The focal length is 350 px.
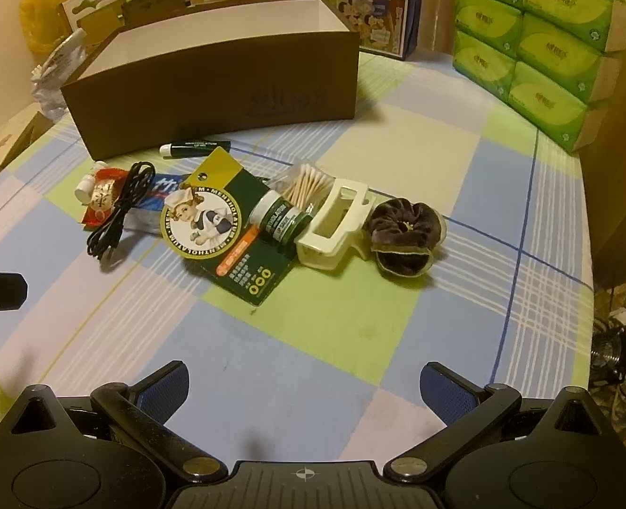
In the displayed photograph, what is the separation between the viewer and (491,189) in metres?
0.34

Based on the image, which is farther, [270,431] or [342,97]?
[342,97]

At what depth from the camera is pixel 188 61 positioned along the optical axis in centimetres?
31.6

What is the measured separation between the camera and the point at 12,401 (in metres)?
0.20

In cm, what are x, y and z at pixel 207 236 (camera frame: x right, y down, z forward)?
(-8.2, -1.5, 26.7)

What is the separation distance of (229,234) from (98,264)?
13.4 cm

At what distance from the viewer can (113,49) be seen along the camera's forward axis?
1.396ft

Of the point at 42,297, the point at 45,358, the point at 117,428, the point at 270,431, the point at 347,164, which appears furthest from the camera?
the point at 347,164

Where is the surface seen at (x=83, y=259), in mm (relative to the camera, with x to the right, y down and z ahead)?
(-220, 1, 288)

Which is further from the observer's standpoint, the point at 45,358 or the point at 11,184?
the point at 11,184

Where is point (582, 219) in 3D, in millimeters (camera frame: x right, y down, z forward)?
(306, -45, 315)

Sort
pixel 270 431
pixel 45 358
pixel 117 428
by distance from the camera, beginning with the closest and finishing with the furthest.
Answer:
pixel 117 428
pixel 270 431
pixel 45 358

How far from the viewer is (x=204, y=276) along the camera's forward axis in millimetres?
275

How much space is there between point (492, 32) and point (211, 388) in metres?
0.57

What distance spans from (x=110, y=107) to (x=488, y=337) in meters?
0.44

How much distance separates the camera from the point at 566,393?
0.07 m

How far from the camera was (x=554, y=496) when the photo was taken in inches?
1.50

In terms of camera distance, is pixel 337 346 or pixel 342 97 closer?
pixel 337 346

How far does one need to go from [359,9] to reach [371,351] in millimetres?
552

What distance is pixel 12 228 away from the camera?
0.32 metres

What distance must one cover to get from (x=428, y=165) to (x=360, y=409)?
10.40 inches

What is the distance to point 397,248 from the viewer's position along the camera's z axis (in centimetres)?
24.6

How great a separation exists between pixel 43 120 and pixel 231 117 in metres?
0.75
